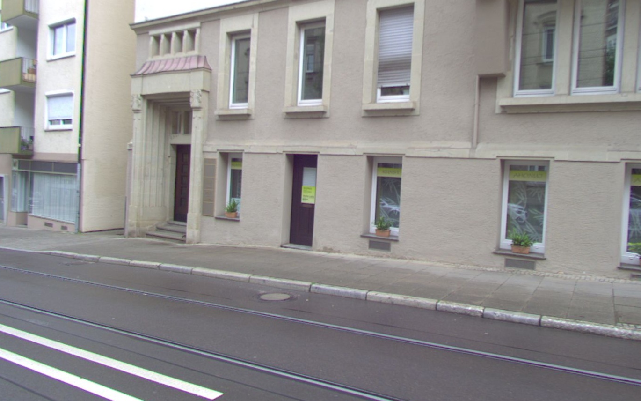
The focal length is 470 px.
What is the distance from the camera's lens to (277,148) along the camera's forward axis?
11.4m

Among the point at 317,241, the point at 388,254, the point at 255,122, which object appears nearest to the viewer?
the point at 388,254

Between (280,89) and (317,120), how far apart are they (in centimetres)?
140

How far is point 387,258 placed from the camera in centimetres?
978

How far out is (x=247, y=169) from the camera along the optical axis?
12046 millimetres

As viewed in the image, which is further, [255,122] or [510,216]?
[255,122]

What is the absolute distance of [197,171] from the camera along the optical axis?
42.5ft

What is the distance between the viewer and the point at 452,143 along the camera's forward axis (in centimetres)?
912

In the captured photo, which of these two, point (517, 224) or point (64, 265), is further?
point (64, 265)

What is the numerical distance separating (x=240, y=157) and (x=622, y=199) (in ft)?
29.0

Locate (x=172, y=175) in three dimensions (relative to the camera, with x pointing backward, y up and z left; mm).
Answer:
(-14937, 757, 4664)

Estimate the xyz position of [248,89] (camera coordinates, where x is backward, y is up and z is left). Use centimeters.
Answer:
(-1412, 328, 219)

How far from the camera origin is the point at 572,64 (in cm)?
813

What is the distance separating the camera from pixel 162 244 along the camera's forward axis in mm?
13442

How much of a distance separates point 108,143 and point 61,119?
2233 millimetres

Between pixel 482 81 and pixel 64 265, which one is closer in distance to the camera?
pixel 482 81

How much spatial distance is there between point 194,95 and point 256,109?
206 centimetres

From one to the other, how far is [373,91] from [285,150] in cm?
261

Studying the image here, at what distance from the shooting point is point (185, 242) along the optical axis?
13148mm

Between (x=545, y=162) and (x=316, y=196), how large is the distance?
17.0 feet

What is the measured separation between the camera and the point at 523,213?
897 centimetres

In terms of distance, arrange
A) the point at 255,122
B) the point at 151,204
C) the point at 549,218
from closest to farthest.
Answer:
the point at 549,218 → the point at 255,122 → the point at 151,204

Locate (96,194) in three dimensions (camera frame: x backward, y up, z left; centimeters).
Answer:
(-1711, 21, 808)
